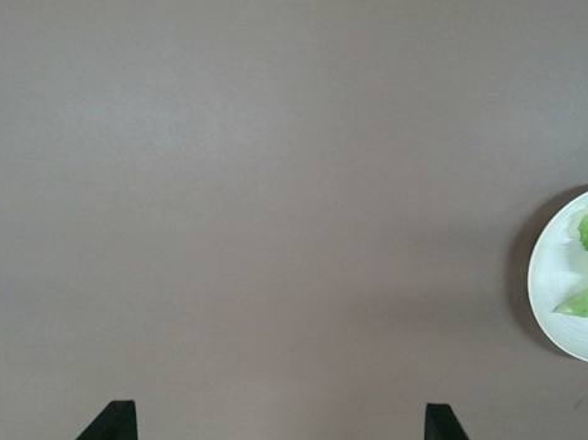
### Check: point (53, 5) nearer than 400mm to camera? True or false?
false

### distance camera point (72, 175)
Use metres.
0.618m

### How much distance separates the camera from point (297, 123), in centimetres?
59.3cm

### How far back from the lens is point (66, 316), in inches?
25.2in

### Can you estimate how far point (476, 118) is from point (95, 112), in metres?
0.460m

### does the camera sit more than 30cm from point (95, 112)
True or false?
true

